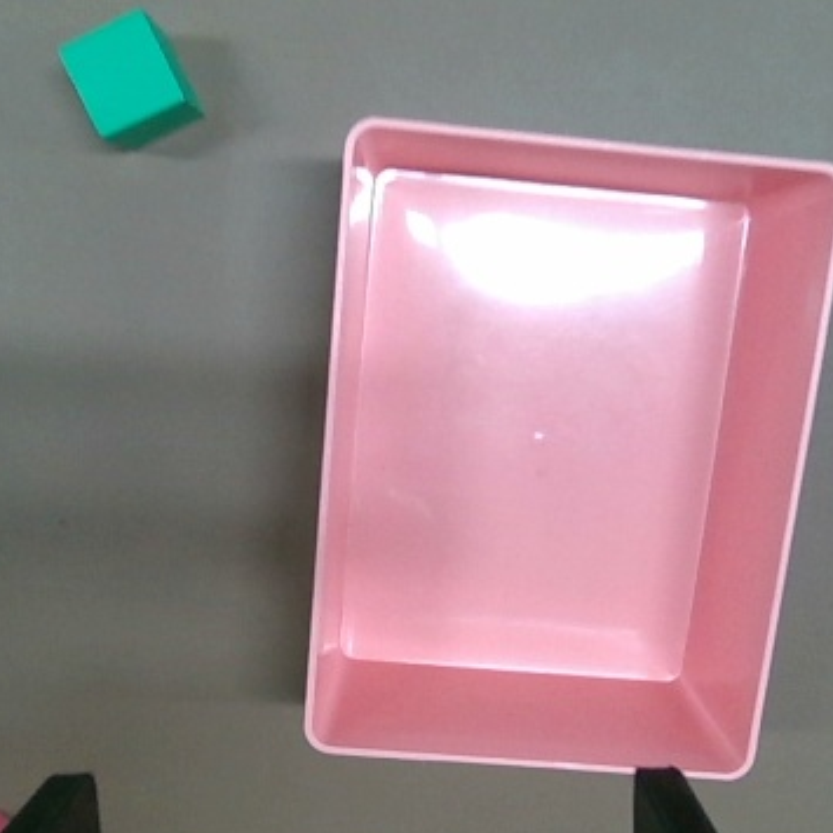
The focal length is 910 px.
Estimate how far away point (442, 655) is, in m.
0.575
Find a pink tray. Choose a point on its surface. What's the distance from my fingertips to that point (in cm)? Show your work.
Where the fingertips would meet: pixel (367, 782), depth: about 16.4 cm
Pink tray: pixel (580, 324), depth: about 53.5 cm
Forward = object depth - fingertip depth = 53.5 - 16.4 = 37.1 cm
Right of the fingertips: about 10.1 cm
Down from the fingertips: about -13.4 cm
Straight-line distance = sqrt(forward^2 + right^2 + down^2) = sqrt(37.1^2 + 10.1^2 + (-13.4)^2) = 40.7 cm
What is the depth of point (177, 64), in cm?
48.2
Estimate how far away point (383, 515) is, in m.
0.556
